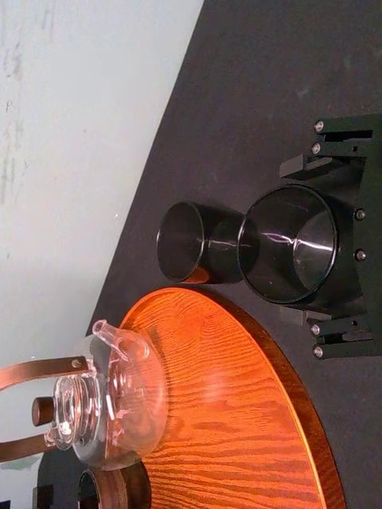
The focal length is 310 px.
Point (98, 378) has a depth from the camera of 30.3 cm.
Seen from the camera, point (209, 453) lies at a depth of 28.3 cm.
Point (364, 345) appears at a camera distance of 13.6 cm.
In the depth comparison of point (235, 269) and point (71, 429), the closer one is point (235, 269).
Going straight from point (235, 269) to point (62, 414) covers 22.6 cm.
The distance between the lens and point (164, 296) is 35.9 cm.
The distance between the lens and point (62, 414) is 30.7 cm.
